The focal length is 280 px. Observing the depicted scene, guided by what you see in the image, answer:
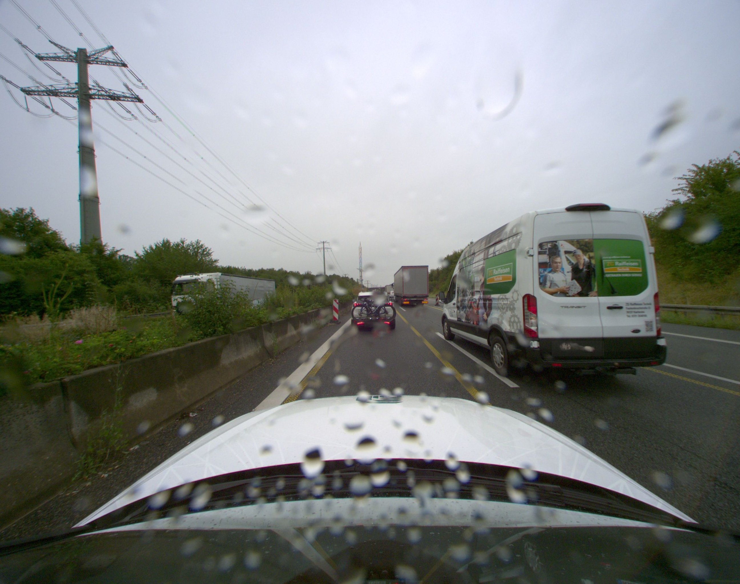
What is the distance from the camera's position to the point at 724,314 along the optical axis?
1072cm

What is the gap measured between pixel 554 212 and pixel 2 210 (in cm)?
4419

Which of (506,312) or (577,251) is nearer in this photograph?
(577,251)

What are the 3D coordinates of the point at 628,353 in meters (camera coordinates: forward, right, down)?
(3.63, 3.33, 0.82)

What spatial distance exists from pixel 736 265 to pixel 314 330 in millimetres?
23096

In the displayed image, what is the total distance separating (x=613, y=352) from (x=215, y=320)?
6.26m

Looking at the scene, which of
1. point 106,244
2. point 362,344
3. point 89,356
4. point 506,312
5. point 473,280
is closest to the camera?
point 89,356

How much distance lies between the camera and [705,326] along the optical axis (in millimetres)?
10485

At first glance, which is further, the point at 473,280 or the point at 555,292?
the point at 473,280

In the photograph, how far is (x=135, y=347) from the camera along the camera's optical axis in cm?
320

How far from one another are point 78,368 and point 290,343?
17.2ft

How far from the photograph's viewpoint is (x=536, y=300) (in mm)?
3892

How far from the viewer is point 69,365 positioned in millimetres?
2605

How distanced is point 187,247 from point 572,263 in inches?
1670

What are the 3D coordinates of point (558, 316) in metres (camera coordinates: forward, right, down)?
(3.76, 2.48, 0.36)

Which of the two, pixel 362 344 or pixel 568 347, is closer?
pixel 568 347

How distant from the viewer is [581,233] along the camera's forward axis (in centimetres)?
382

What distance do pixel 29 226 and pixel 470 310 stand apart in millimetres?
40138

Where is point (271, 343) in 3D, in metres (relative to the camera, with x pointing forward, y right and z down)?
(6.75, -2.54, 1.28)

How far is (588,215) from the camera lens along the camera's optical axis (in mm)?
3855

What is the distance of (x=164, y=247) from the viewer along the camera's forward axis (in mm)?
43184

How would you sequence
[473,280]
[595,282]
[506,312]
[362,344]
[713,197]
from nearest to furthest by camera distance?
[595,282], [506,312], [473,280], [362,344], [713,197]

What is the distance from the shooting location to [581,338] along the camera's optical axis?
145 inches
